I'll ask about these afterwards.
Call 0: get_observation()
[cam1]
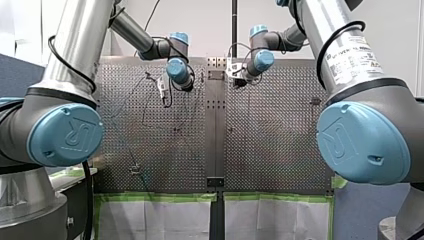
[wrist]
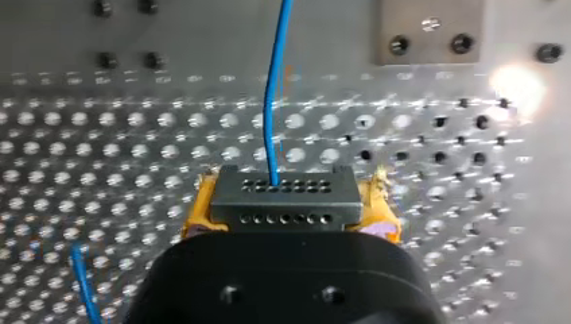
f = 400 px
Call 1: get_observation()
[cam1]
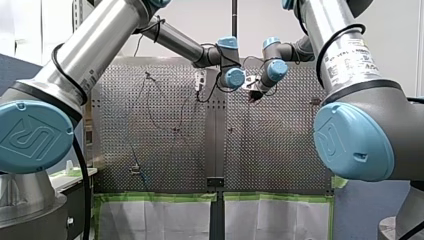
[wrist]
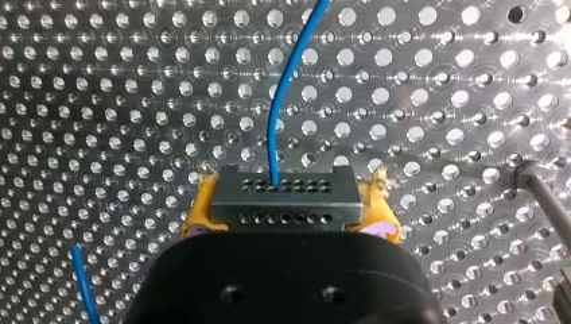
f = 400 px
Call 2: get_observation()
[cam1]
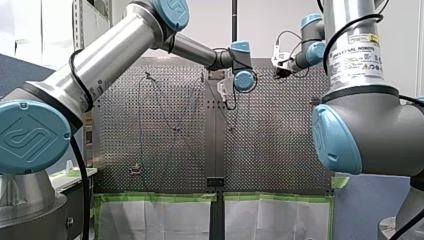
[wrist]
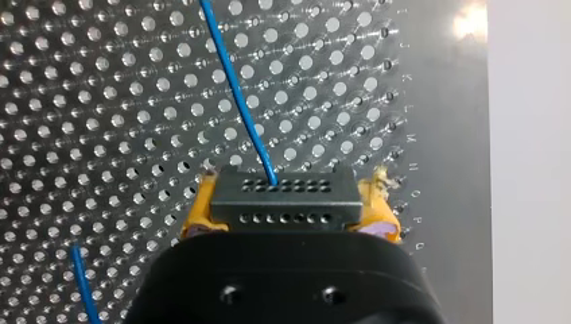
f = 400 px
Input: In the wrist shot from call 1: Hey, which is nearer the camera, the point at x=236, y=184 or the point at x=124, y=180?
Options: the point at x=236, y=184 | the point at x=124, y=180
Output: the point at x=236, y=184
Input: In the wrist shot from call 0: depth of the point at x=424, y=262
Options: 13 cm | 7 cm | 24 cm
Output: 24 cm
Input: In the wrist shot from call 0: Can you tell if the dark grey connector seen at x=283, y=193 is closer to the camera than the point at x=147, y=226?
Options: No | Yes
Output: Yes
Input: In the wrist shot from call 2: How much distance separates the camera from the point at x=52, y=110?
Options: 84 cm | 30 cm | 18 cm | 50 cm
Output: 30 cm
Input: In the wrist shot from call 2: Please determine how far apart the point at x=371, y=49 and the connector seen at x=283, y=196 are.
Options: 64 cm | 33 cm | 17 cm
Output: 17 cm
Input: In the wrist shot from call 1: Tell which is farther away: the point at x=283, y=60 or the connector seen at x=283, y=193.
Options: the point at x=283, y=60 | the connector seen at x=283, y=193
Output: the point at x=283, y=60
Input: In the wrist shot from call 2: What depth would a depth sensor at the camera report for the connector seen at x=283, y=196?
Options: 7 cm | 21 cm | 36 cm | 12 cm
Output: 12 cm
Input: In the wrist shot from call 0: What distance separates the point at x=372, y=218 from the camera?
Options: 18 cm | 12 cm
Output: 12 cm
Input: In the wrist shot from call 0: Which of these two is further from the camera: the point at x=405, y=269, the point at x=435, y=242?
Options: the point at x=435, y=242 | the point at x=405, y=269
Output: the point at x=435, y=242
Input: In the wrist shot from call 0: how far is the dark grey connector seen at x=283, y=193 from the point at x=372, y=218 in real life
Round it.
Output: 3 cm
